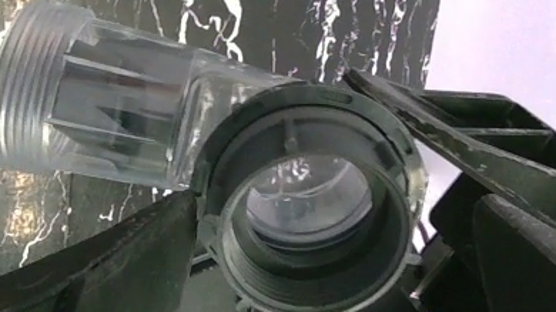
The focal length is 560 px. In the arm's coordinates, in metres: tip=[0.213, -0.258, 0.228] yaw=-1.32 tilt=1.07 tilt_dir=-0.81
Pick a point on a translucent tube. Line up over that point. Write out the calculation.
Translucent tube: at (96, 86)
Spot straight below the gripper: (260, 173)
Error right in the image ≈ -0.014 m
Error up in the image ≈ 0.020 m
Image right, in the arm's axes = (cos(yaw), sin(yaw)) = (cos(-1.32), sin(-1.32)) = (0.248, -0.969)
Image up, in the arm's axes = (-sin(yaw), cos(yaw)) = (0.969, 0.248)
Move = error right * image right + error up * image up = -0.014 * (0.248, -0.969) + 0.020 * (0.969, 0.248) = (0.016, 0.019) m
Goal = tip + move = (0.213, -0.258) + (0.016, 0.019) = (0.229, -0.239) m
Distance to move = sqrt(0.016^2 + 0.019^2) = 0.025 m
Lined up before the move (within 0.02 m)? 0.025 >= 0.02, so no
